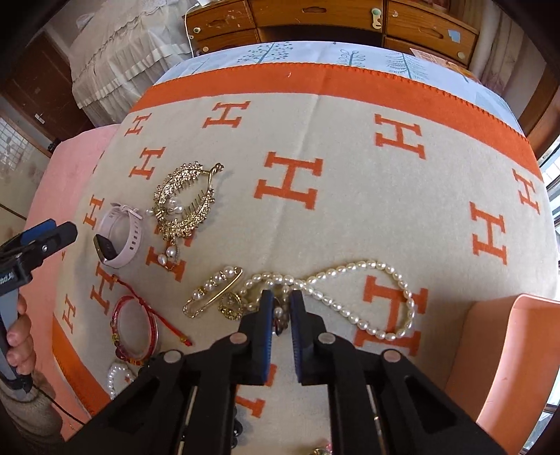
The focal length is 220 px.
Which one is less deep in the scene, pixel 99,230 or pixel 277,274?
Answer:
Pixel 277,274.
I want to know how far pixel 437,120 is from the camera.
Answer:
14.7 cm.
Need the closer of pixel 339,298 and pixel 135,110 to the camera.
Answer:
Pixel 339,298.
